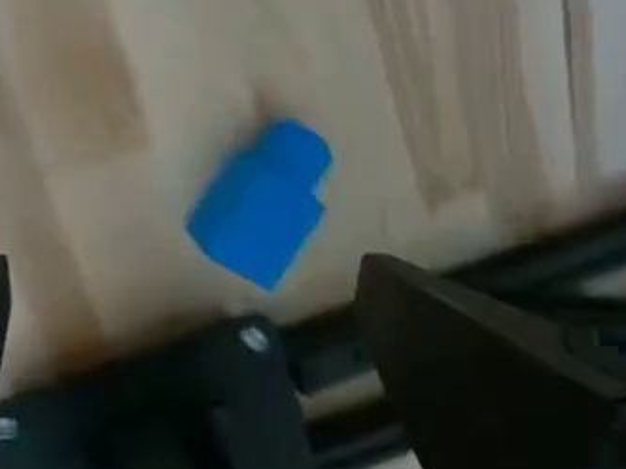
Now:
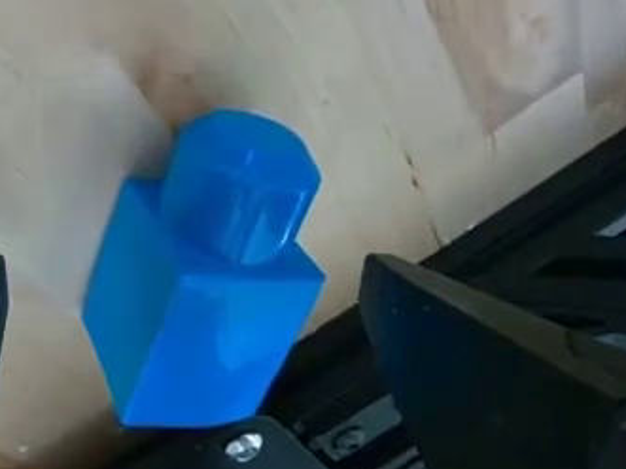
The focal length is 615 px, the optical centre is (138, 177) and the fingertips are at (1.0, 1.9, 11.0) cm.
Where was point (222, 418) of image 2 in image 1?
[256, 274]
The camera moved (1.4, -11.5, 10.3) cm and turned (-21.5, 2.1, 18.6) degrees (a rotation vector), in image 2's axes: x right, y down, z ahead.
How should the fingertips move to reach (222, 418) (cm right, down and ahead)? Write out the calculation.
In image 1: (256, 274)
Lens distortion: small
With the camera's turn undone = (256, 274) rotated by (21.5, -2.1, -18.6) degrees = (222, 4)
Disparity in y = 4 - 418 = -414 px
Pixels from centre = 4 - 177 = -173 px
Depth = (focal length * move down - pixels from centre * move ahead) / disparity = (615 * (-11.5) - (-173) * 10.3) / (-414) = (-7072.5 - (-1781.9)) / (-414) = -5290.6 / (-414) = 12.8 cm
Right of the camera = (x - centre x) * depth / focal length = (222 - 138) * 12.8 / 615 = 1.7 cm
Down from the camera = (y - centre y) * depth / focal length = (418 - 177) * 12.8 / 615 = 5.0 cm
Offset = (right, down, depth) - fingertips = (1.7, 5.0, 12.8) - (1.0, 1.9, 11.0) = (0.7, 3.1, 1.8) cm
Between the fingers? no
